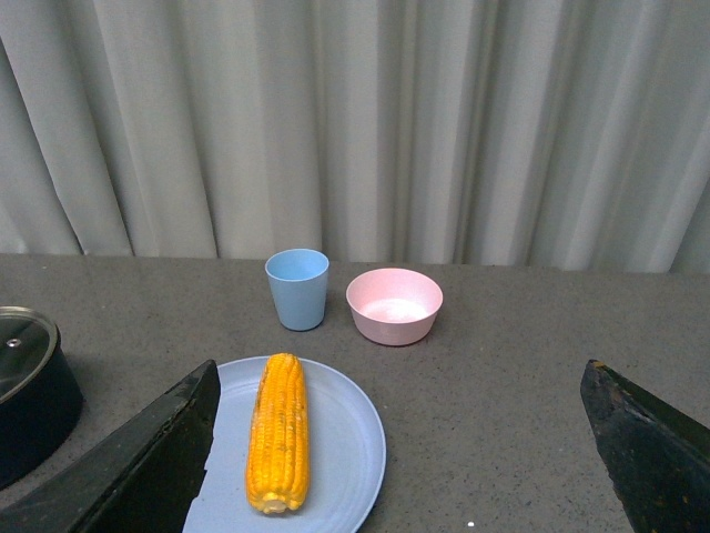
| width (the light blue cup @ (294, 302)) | 6.7 centimetres. |
